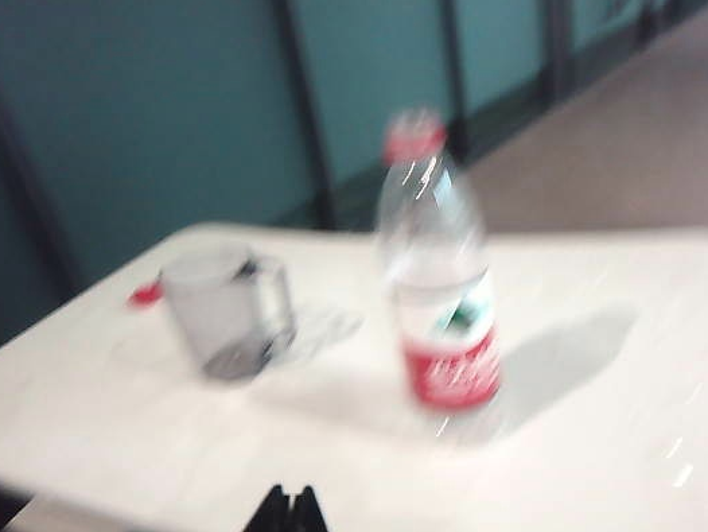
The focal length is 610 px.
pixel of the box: No box in this image.
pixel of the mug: (229,307)
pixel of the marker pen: No marker pen visible.
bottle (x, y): (442,268)
